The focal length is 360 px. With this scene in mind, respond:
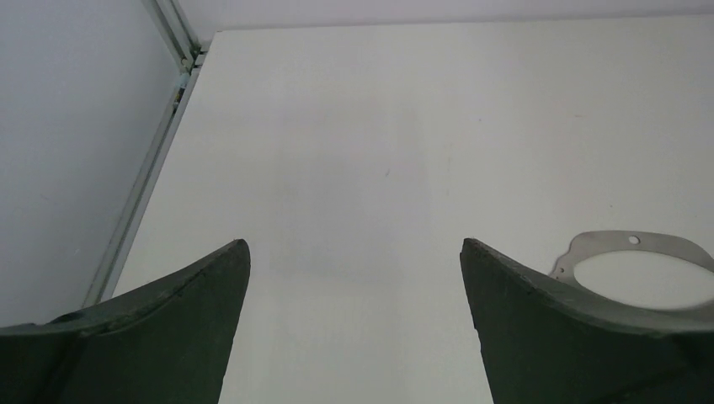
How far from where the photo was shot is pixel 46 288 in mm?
317

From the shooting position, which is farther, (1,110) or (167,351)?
(1,110)

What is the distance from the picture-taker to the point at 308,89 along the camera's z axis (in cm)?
43.6

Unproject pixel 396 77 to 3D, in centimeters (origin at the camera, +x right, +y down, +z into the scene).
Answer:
(4.6, -15.4, 43.9)

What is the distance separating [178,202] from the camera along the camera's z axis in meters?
0.360

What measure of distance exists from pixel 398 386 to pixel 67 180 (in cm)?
35.1

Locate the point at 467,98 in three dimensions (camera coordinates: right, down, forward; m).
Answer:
(0.124, -0.120, 0.413)

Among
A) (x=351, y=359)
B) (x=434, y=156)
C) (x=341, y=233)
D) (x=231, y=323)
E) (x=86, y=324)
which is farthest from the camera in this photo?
(x=434, y=156)

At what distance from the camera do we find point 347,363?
0.273m

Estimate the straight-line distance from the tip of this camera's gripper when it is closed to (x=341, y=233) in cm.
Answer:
18.2

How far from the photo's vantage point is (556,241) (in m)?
0.315

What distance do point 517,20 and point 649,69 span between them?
0.555 feet

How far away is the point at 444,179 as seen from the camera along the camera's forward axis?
1.168 feet

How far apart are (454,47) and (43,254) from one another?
49.1 cm

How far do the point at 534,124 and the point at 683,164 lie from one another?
0.142m

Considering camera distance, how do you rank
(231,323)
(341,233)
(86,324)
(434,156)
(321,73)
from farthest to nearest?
(321,73)
(434,156)
(341,233)
(231,323)
(86,324)

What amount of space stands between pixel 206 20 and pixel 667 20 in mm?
617

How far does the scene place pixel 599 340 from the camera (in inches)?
2.54

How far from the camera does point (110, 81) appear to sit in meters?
0.395

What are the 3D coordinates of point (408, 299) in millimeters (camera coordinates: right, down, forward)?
(41, 78, 296)

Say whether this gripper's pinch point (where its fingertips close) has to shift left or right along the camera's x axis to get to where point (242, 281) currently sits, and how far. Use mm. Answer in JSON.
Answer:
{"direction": "left", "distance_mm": 43}

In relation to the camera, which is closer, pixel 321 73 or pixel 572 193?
pixel 572 193

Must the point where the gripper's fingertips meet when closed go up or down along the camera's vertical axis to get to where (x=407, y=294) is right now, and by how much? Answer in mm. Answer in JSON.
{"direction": "down", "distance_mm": 57}

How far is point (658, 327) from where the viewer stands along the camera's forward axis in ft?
0.197

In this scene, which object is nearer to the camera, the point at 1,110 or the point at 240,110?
the point at 1,110

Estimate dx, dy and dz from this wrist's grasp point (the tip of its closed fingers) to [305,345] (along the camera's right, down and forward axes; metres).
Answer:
(-0.040, 0.093, 0.132)

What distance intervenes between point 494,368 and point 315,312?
0.200 metres
